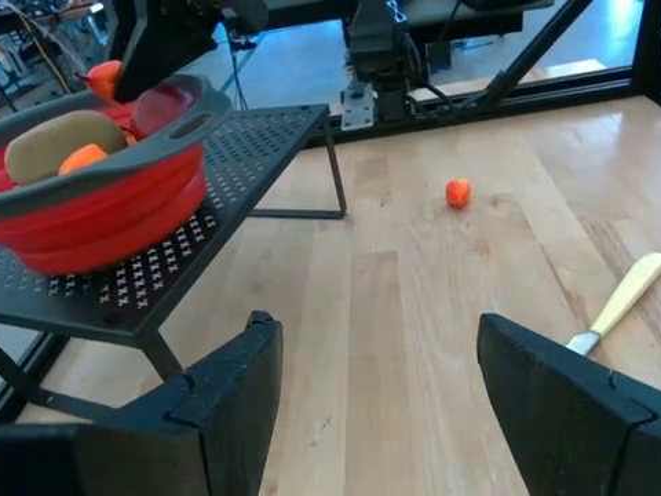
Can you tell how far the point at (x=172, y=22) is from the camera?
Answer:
30.6 cm
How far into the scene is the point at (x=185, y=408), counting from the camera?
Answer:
6.3 cm
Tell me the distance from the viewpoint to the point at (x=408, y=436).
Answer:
31.0 cm
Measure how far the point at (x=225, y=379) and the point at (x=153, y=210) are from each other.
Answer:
23.6 cm
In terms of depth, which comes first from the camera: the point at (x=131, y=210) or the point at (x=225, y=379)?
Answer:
the point at (x=225, y=379)
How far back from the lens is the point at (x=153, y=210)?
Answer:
28.3 cm
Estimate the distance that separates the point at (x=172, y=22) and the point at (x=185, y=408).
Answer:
31.3 cm
